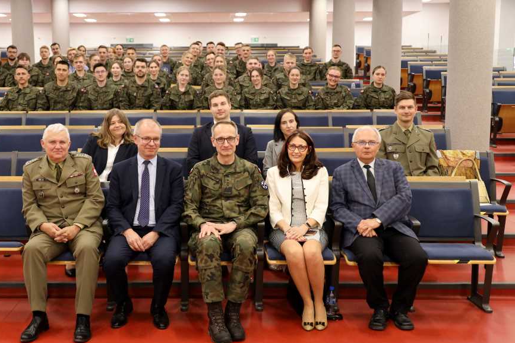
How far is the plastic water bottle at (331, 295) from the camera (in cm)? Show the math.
Edges: (330, 286), (331, 304)
Actual size ≈ 11.6 cm
Apparent size = √((331 - 330)² + (304 - 286)²) = 18 px
Focal length ≈ 540 px
Depth = focal length · actual size / apparent size = 540 · 11.6 / 18 = 348.0 cm
